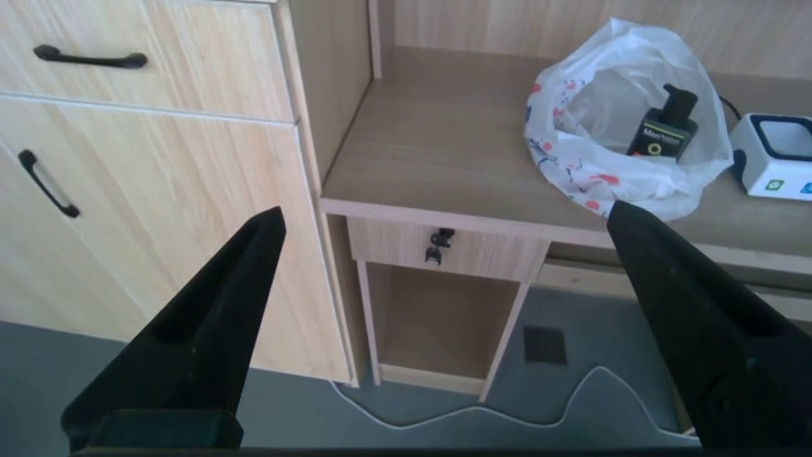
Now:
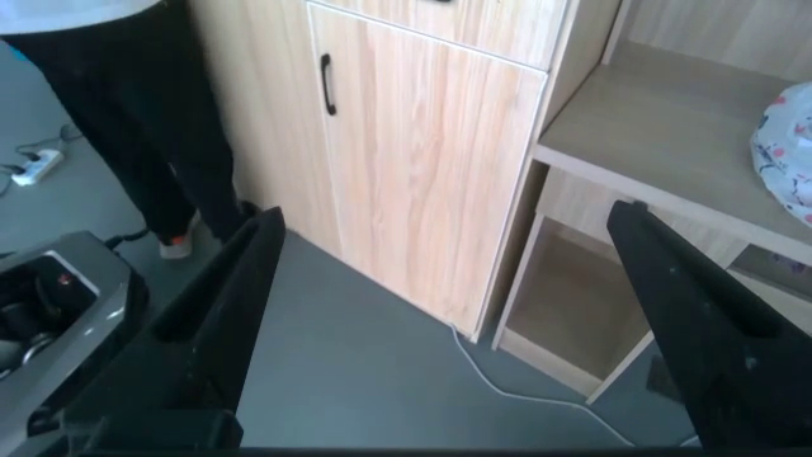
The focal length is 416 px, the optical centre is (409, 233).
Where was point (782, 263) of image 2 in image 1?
[583, 244]
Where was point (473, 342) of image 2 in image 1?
[355, 386]
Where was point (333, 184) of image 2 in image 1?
[123, 286]
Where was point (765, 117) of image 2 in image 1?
[529, 108]
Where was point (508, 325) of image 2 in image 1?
[381, 361]
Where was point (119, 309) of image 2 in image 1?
out of view
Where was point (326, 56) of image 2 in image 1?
[27, 153]
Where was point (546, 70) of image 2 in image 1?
[292, 122]
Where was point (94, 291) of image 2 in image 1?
out of view
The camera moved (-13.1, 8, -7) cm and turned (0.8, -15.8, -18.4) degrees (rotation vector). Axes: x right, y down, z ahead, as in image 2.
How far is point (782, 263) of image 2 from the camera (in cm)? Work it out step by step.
Same point in image 1: (583, 244)
Lens distortion: small
With the camera's turn undone = (583, 244) rotated by (-0.8, 15.8, 18.4) degrees = (721, 337)
Disparity in y = 337 − 263 = 74 px
Pixels from centre = 337 − 233 = 104 px
Depth = (focal length × move down − pixels from centre × move ahead) / disparity = (416 × 8 − 104 × (-7)) / 74 = (3328 − (-728)) / 74 = 4056 / 74 = 54.8 cm
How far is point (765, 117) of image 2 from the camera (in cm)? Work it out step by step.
Same point in image 1: (529, 108)
Lens distortion: small
With the camera's turn undone = (529, 108) rotated by (-0.8, 15.8, 18.4) degrees = (705, 167)
Disparity in x = 705 − 765 = -60 px
Pixels from centre = 705 − 409 = 296 px
Depth = (focal length × move right − pixels from centre × move ahead) / disparity = (416 × (-13.1) − 296 × (-7)) / (-60) = (-5449.6 − (-2072)) / (-60) = -3377.6 / (-60) = 56.3 cm
